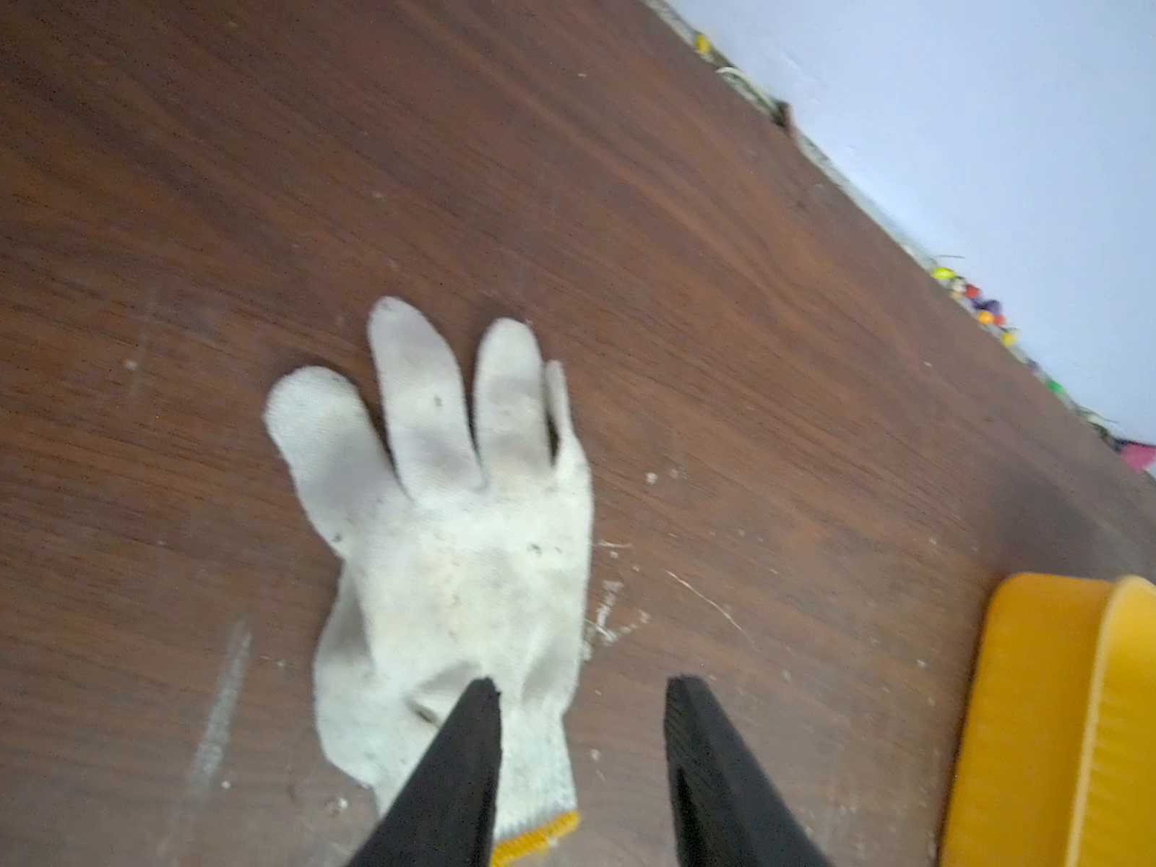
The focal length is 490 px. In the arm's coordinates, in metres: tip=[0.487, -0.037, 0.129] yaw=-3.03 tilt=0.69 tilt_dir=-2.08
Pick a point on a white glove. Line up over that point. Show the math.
White glove: pixel (450, 557)
Going straight down, the gripper lands at: (461, 589)
Offset right in the image ≈ -0.005 m
Offset up in the image ≈ 0.012 m
Image right, in the arm's axes = (cos(yaw), sin(yaw)) = (cos(-3.03), sin(-3.03)) = (-0.994, -0.111)
Image up, in the arm's axes = (-sin(yaw), cos(yaw)) = (0.111, -0.994)
Move = offset right * image right + offset up * image up = -0.005 * (-0.994, -0.111) + 0.012 * (0.111, -0.994) = (0.006, -0.011) m
Goal = tip + move = (0.487, -0.037) + (0.006, -0.011) = (0.493, -0.048) m
Distance to move = sqrt(0.006^2 + (-0.011)^2) = 0.013 m
Already lined up (within 0.02 m)? 0.013 < 0.02, so yes
